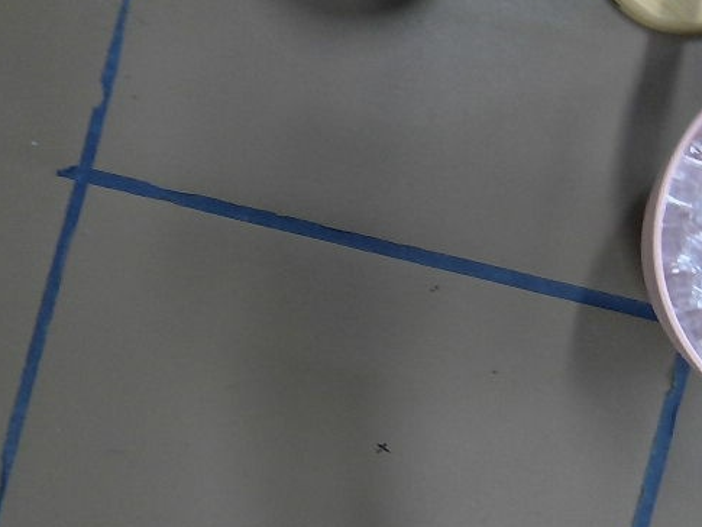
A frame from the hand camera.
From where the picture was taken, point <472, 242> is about 427 mm away.
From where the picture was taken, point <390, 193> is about 432 mm away.
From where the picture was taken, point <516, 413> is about 419 mm away.
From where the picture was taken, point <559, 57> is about 429 mm away.
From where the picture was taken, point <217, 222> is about 439 mm away.
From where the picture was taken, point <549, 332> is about 421 mm away.
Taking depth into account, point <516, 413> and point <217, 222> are 227 mm apart.
